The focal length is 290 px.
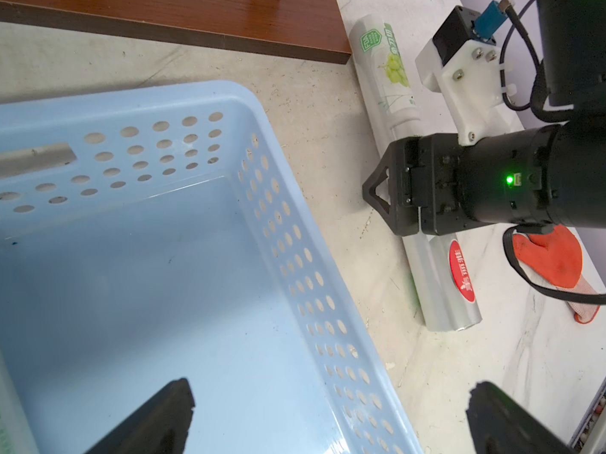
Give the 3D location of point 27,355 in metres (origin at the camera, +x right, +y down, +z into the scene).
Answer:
(-0.151, 0.067, 0.176)

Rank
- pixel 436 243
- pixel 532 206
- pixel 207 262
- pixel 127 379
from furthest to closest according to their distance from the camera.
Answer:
1. pixel 436 243
2. pixel 207 262
3. pixel 127 379
4. pixel 532 206

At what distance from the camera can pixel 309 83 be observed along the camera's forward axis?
11.93 inches

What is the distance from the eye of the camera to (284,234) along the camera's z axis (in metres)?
0.19

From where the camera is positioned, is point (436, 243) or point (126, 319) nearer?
point (126, 319)

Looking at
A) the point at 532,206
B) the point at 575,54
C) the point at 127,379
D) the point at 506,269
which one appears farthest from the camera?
the point at 506,269

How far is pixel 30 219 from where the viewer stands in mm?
184

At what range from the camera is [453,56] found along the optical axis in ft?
0.69

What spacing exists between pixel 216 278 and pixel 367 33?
273 millimetres

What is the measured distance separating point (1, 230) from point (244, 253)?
134 millimetres

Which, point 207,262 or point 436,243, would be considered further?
point 436,243

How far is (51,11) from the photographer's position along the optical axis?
225mm

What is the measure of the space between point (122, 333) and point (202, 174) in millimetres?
111

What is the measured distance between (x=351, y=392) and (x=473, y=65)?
0.784 ft

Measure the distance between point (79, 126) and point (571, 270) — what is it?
511 mm

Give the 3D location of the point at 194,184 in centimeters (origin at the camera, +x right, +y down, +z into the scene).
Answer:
(-8.1, -3.0, 23.1)

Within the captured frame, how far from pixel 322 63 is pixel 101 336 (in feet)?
0.98

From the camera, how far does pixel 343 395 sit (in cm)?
19.9

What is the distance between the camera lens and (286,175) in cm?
17.1

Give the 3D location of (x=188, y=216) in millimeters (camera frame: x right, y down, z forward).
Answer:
(-83, -7, 224)

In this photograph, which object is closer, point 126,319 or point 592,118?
point 592,118

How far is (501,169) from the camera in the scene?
0.17 metres

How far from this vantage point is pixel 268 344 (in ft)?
0.71
